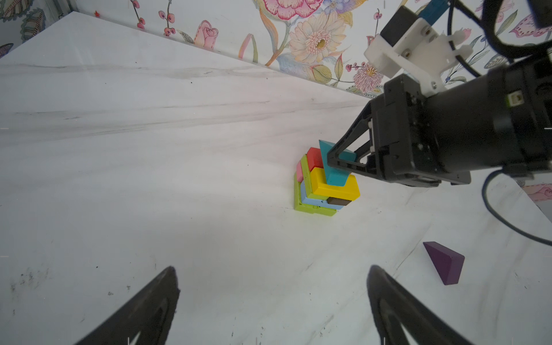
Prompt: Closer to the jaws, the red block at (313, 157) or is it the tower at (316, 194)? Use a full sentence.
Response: The hand is nearer to either the red block at (313, 157) or the tower at (316, 194), and that one is the tower.

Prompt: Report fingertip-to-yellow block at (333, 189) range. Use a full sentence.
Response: The yellow block at (333, 189) sits 6.5 inches from the gripper's fingertips.

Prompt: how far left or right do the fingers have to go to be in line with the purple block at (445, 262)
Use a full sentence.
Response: The lateral shift required before the jaws line up with the purple block at (445, 262) is 10.0 inches to the right.

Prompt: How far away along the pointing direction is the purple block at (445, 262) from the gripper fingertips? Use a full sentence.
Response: The approach depth from the fingertips to the purple block at (445, 262) is about 5.1 inches.

